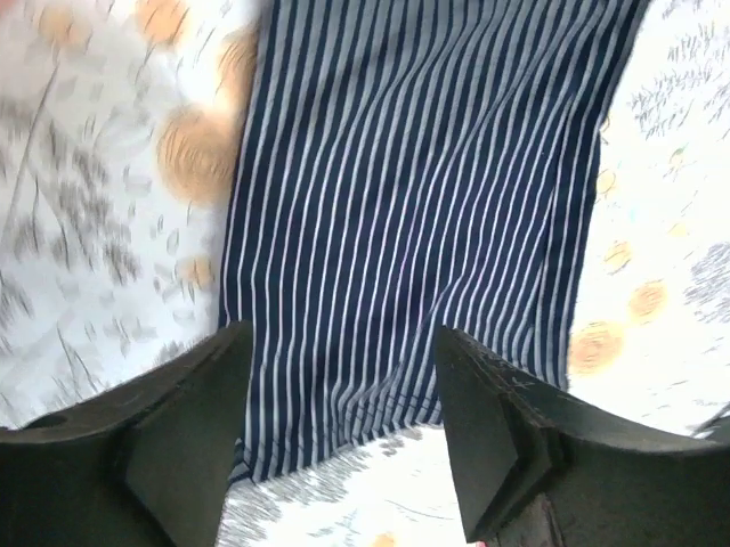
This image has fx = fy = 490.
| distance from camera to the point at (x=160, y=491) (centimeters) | 7.6 |
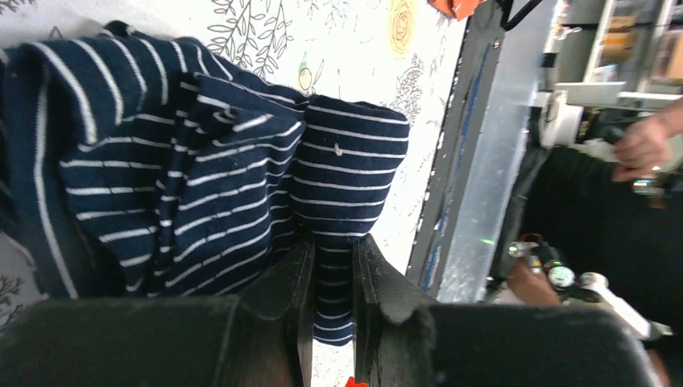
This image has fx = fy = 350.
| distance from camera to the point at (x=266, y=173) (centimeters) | 10.4 |
